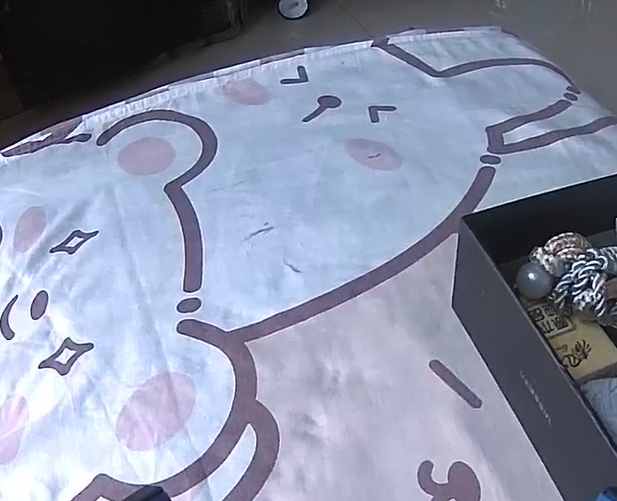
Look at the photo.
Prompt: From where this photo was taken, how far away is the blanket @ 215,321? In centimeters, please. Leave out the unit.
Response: 36.3

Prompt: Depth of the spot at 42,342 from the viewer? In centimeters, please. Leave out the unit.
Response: 37.1

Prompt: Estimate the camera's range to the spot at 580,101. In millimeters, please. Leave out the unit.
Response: 483

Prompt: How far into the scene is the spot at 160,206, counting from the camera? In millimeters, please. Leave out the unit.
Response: 444

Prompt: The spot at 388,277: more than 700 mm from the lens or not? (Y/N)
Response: N.

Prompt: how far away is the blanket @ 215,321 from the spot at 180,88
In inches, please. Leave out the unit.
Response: 9.9

